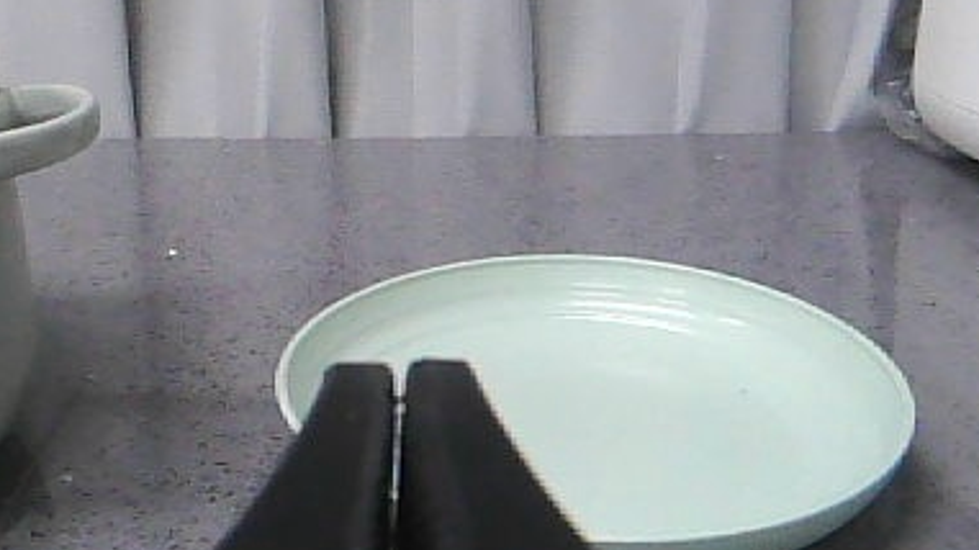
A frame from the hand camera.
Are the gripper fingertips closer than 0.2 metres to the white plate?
No.

